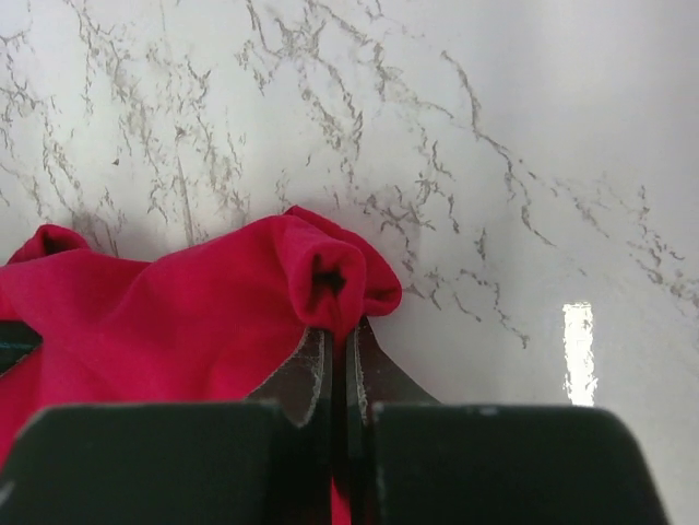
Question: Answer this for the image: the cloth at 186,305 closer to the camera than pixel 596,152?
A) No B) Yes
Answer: A)

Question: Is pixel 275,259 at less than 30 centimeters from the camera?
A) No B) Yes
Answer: B)

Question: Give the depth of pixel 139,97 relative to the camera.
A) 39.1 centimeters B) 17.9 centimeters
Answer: B)

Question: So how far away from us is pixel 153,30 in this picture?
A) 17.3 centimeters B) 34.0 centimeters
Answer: A)

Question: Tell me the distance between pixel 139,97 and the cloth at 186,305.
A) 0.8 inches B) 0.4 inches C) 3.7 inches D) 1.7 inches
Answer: C)

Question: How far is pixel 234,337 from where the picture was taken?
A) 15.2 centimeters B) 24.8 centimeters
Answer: A)

